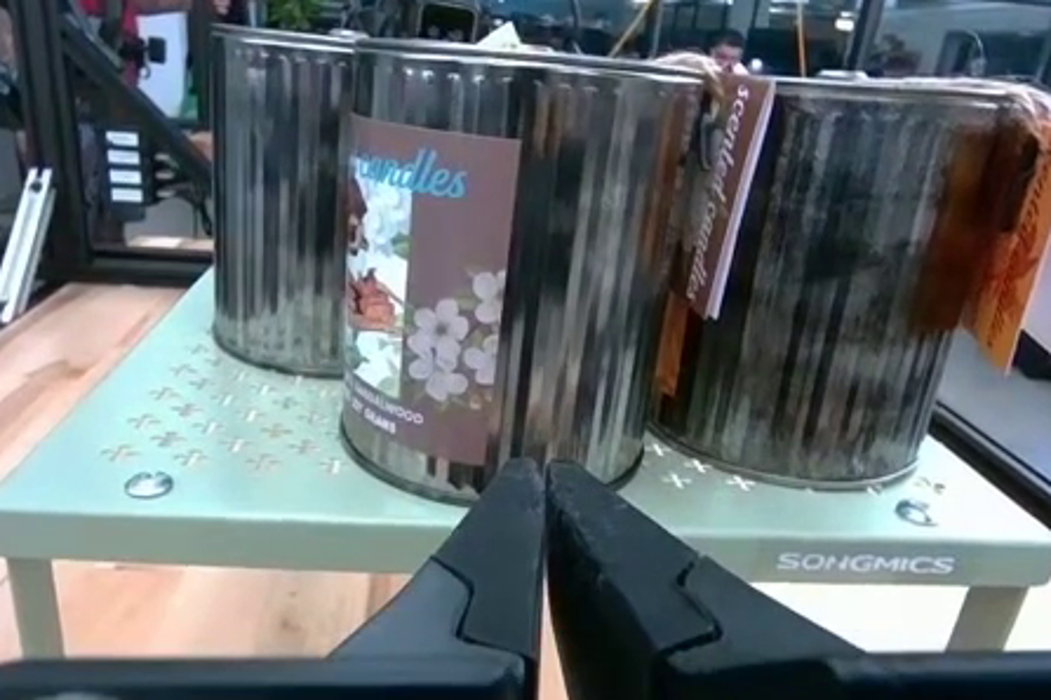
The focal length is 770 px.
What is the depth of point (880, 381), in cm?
20.2
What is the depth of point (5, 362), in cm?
56.0
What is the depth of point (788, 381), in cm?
20.7
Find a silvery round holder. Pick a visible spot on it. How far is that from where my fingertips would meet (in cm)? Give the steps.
Where the fingertips would meet: at (559, 504), depth ≈ 10.9 cm
Silvery round holder: at (283, 71), depth ≈ 20.1 cm
Ahead = object depth − fingertip depth = 20.1 − 10.9 = 9.2 cm
Right of the fingertips ≈ -6.4 cm
Down from the fingertips ≈ -9.8 cm
Distance = √(ahead² + right² + down²) = √(9.2² + (-6.4)² + (-9.8)²) = 14.9 cm
